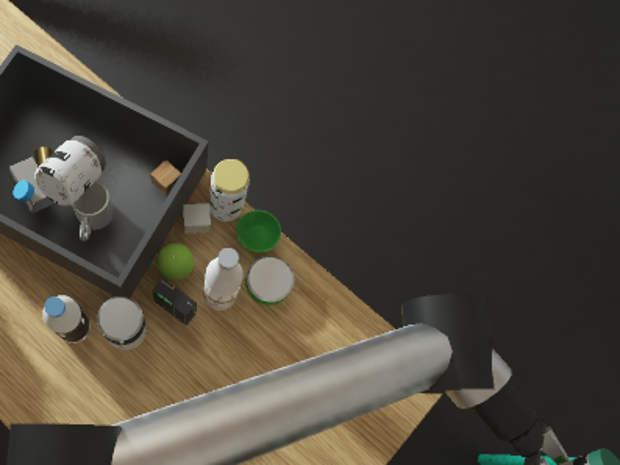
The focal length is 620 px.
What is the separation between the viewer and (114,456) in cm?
53.7

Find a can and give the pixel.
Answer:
(122, 322)

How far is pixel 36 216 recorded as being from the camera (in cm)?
109.0

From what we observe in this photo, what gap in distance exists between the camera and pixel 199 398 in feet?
2.050

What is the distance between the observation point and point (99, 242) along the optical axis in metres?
1.097

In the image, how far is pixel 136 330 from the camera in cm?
95.6

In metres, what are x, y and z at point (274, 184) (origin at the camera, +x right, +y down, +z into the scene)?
(-0.115, -0.145, 1.912)

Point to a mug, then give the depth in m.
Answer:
(92, 205), 1.114 m

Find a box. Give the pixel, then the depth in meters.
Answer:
(174,301), 1.006 meters

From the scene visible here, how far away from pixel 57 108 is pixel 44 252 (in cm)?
32.0

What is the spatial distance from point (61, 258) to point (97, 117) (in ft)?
1.052

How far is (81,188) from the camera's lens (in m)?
0.986

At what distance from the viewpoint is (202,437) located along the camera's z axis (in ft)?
1.925

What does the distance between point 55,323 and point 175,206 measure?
0.298 meters

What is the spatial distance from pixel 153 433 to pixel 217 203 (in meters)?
0.572

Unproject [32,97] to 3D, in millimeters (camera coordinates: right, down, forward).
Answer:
(-548, -271, 1165)

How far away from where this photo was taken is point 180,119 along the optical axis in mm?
1926
